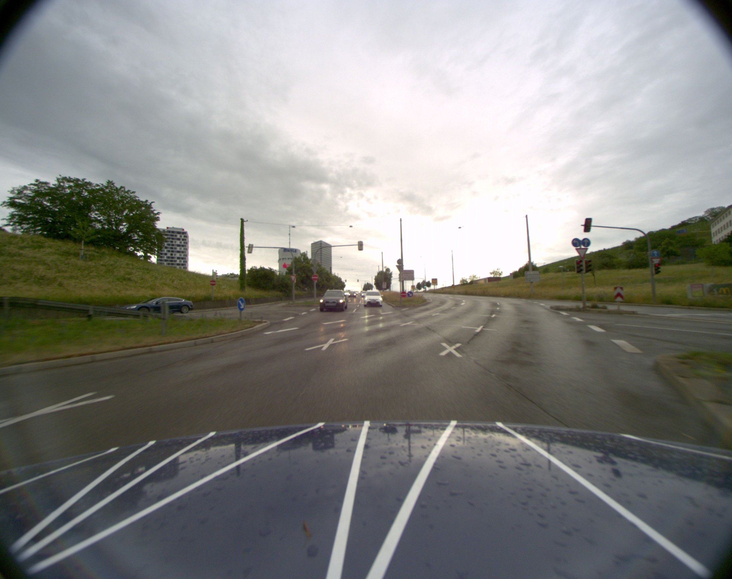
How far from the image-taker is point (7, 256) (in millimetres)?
20729

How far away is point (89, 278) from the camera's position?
2201 centimetres

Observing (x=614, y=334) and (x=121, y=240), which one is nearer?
(x=614, y=334)

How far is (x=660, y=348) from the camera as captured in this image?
272 inches

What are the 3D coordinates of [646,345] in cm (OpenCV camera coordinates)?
(781, 150, 719)

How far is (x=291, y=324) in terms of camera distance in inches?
502

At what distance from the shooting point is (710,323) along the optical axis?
11945 millimetres

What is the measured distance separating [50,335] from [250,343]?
17.8 ft

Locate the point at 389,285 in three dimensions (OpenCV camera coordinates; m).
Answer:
(6.59, -2.05, 75.69)

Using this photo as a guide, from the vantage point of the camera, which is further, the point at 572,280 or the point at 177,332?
the point at 572,280

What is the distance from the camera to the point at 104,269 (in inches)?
969

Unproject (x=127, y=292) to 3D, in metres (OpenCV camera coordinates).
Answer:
(-20.13, 0.01, 21.54)

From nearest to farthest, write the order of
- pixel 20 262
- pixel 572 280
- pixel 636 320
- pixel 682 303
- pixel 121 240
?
pixel 636 320, pixel 682 303, pixel 20 262, pixel 121 240, pixel 572 280

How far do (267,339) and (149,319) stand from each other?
505 centimetres

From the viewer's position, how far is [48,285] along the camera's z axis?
19.3 m

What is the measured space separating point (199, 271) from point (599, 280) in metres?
68.7

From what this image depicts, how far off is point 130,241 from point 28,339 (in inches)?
1375

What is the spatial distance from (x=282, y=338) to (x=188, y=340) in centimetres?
282

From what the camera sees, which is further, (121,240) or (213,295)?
(121,240)

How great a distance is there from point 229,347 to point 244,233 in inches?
1245

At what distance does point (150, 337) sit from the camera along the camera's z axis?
827 centimetres

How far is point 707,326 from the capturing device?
424 inches

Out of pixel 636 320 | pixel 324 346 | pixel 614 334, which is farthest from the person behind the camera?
pixel 636 320
